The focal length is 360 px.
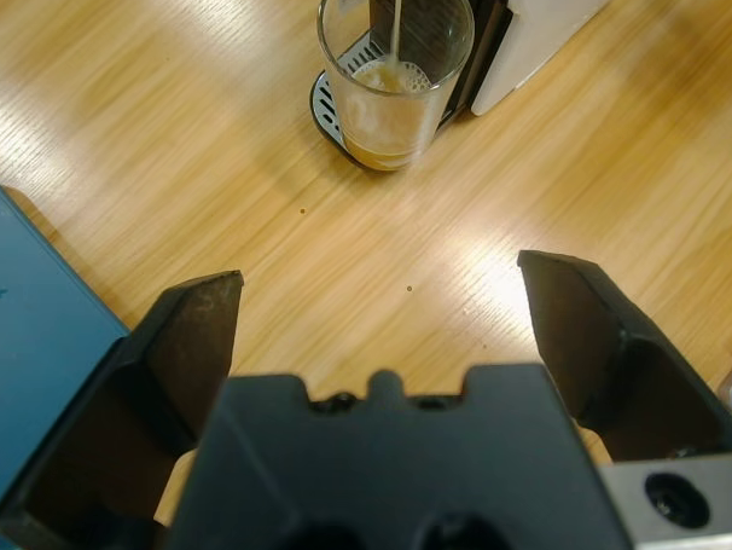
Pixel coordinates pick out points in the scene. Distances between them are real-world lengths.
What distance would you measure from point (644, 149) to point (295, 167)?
0.276m

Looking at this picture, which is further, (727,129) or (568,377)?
(727,129)

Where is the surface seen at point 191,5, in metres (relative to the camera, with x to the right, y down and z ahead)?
(-0.138, -0.213, 0.296)

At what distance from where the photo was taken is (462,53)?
0.177m

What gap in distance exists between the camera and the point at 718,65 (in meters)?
0.299

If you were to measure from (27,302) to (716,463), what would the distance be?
0.360 meters

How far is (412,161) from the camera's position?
0.266 m

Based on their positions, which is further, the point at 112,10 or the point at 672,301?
the point at 112,10

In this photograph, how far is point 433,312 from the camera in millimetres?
263

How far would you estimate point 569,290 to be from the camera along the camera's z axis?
3.64 inches

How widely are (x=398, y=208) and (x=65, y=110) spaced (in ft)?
0.865

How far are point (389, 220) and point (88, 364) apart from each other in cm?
23.8

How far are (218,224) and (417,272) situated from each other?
0.152 metres

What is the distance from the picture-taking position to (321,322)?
10.28 inches

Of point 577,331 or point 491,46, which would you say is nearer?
point 577,331

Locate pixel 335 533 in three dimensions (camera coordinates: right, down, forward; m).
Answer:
(-0.003, 0.029, 0.039)

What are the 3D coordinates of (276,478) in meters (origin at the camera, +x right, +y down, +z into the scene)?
(-0.011, 0.025, 0.043)

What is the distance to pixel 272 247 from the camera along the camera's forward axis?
268mm

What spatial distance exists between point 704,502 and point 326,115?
0.872 ft

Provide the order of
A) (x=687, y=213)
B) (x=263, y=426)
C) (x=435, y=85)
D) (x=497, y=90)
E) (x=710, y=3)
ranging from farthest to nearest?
(x=710, y=3) > (x=687, y=213) > (x=497, y=90) > (x=435, y=85) > (x=263, y=426)

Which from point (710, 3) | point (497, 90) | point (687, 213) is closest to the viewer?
point (497, 90)

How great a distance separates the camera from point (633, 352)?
0.232 feet

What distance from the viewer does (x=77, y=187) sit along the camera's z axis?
0.272 metres
